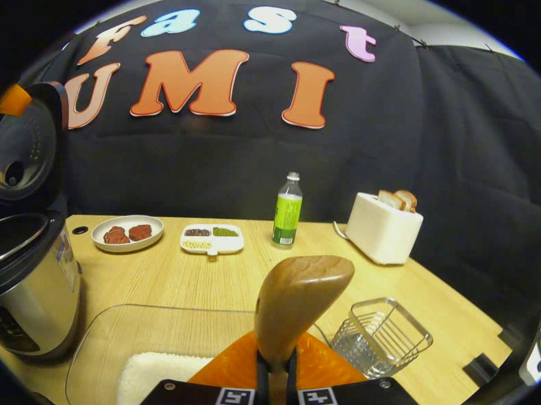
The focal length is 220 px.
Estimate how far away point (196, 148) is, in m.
0.633
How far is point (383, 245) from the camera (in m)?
0.509
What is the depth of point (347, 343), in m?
0.208
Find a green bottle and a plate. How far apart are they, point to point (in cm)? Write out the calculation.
Green bottle: pixel (287, 210), depth ≈ 52.5 cm
Plate: pixel (211, 244), depth ≈ 51.6 cm
Difference in the image plane ≈ 20.7 cm
Depth difference = 52.5 − 51.6 = 0.9 cm
Straight-line distance = √(difference in the image plane² + depth difference²) = √(20.7² + 0.9²) = 20.7 cm
